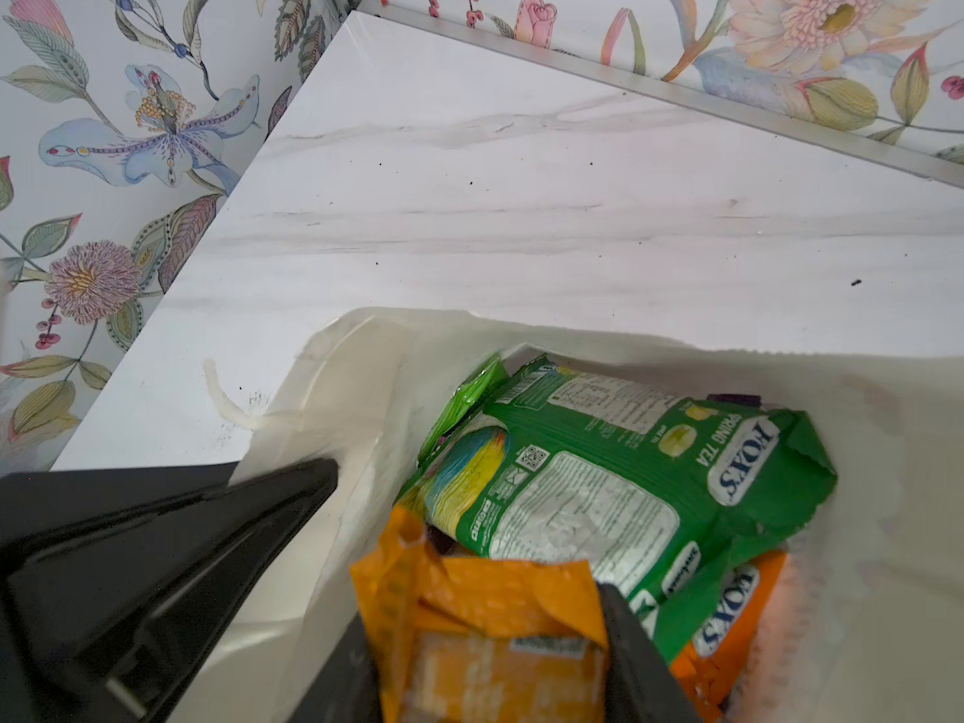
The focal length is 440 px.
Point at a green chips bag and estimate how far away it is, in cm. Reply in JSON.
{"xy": [619, 474], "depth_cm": 18.7}
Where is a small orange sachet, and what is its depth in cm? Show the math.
Location: (487, 639)
Endpoints: (369, 640), (607, 640)
Size in the image = 607 - 369 = 238 px
Actual size: about 4.0 cm
Distance = focal length * actual size / size in the image = 440 * 4.0 / 238 = 7.4 cm
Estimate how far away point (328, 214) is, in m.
0.486
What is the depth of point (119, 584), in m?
0.097
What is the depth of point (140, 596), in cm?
9.8
